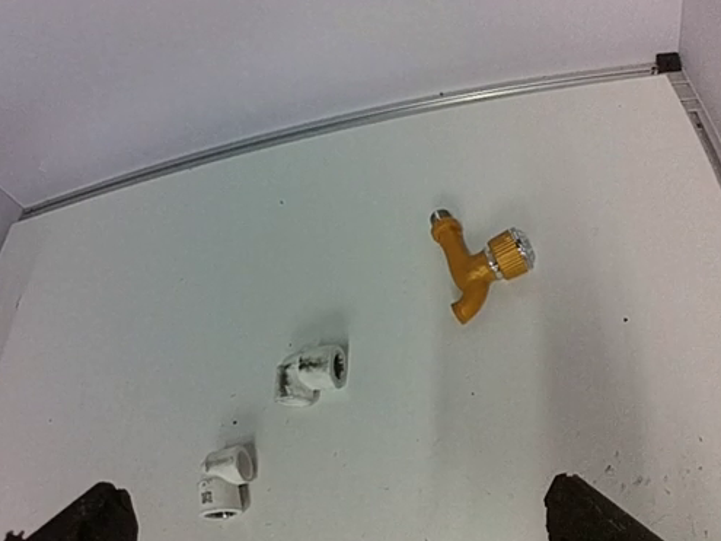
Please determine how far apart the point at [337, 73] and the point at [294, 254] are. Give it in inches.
about 9.3 inches
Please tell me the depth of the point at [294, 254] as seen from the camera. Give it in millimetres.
about 520 millimetres
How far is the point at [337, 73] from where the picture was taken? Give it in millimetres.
about 582 millimetres
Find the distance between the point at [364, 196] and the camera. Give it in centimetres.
about 52.9 centimetres
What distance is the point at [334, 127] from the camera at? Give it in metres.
about 0.615 metres
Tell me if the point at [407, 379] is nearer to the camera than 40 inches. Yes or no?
yes
